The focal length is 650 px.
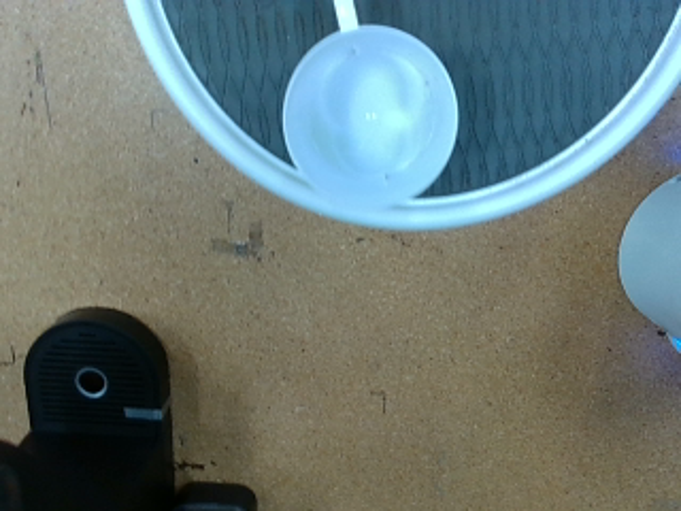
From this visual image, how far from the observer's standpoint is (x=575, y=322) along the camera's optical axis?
568 mm

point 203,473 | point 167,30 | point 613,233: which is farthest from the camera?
point 203,473

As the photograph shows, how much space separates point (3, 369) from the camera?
0.601m

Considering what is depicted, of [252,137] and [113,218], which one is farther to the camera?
[113,218]

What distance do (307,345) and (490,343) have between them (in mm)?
163

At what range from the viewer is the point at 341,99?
32.5 cm

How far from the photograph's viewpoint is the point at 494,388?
23.19 inches

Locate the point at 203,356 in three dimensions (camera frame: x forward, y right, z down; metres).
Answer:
(0.590, -0.134, 0.093)

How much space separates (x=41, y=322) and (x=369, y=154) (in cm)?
39.4

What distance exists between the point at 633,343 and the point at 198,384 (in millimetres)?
389

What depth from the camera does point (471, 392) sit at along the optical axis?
591mm

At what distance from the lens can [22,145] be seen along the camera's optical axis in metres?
0.540

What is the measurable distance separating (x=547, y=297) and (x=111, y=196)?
380 millimetres

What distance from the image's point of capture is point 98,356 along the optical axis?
1.839 ft

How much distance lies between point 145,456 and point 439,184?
36.9cm

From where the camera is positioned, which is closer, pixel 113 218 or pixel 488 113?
pixel 488 113

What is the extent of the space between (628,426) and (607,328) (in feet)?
0.328

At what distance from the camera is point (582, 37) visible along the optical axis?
1.096ft

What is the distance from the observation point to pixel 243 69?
345mm

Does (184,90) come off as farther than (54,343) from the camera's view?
No

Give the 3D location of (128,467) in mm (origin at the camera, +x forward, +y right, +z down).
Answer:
(543, -184, 176)

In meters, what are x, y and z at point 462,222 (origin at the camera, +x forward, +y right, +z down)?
(0.352, 0.060, -0.017)

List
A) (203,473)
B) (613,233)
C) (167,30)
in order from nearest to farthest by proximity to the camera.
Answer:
(167,30), (613,233), (203,473)
